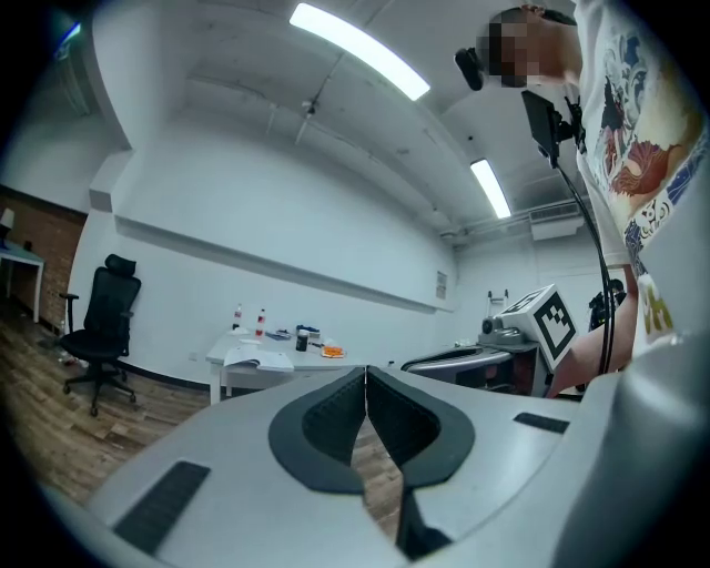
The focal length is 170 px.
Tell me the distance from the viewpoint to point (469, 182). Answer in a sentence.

Its depth is about 7.2 feet.

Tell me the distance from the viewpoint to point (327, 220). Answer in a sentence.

Its depth is about 6.6 feet.

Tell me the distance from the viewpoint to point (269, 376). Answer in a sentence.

Its depth is about 5.3 feet.

